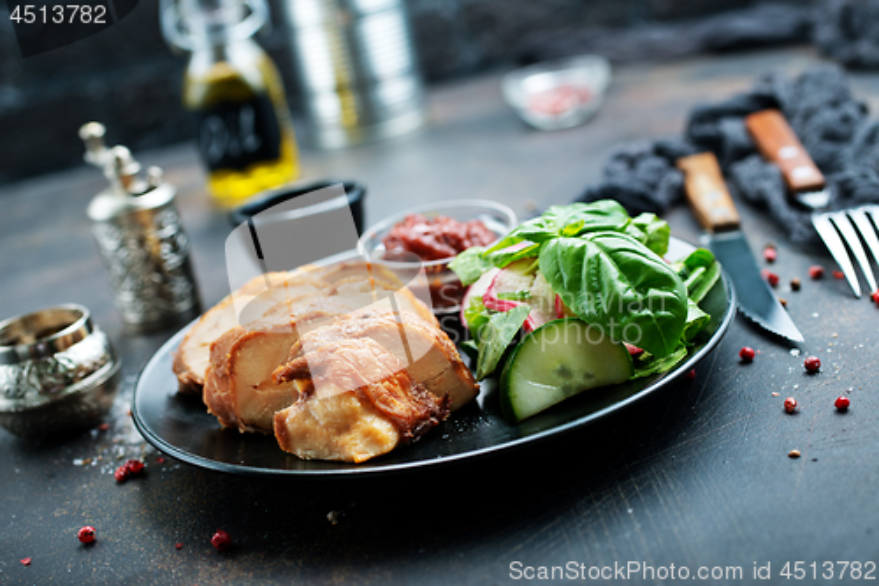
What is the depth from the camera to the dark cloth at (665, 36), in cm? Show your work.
Edges: (518, 56), (811, 19)
Real size across the line of sight ~ 28.8 cm
Size in pixels = sqrt((811 - 518)**2 + (56 - 19)**2) = 295 px
Focal length ~ 1250 px
Depth = focal length * real size / size in pixels = 1250 * 28.8 / 295 = 122.0 cm
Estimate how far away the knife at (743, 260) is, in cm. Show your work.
Edges: (691, 155), (779, 336)
Real size across the line of sight ~ 10.6 cm
Size in pixels = sqrt((779 - 691)**2 + (336 - 155)**2) = 201 px
Depth = focal length * real size / size in pixels = 1250 * 10.6 / 201 = 65.9 cm
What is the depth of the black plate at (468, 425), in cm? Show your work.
Edges: (131, 402), (715, 345)
Real size across the line of sight ~ 24.0 cm
Size in pixels = sqrt((715 - 131)**2 + (402 - 345)**2) = 587 px
Depth = focal length * real size / size in pixels = 1250 * 24.0 / 587 = 51.1 cm
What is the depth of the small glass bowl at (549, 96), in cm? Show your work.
Edges: (504, 97), (611, 74)
Real size across the line of sight ~ 8.7 cm
Size in pixels = sqrt((611 - 504)**2 + (97 - 74)**2) = 109 px
Depth = focal length * real size / size in pixels = 1250 * 8.7 / 109 = 99.8 cm
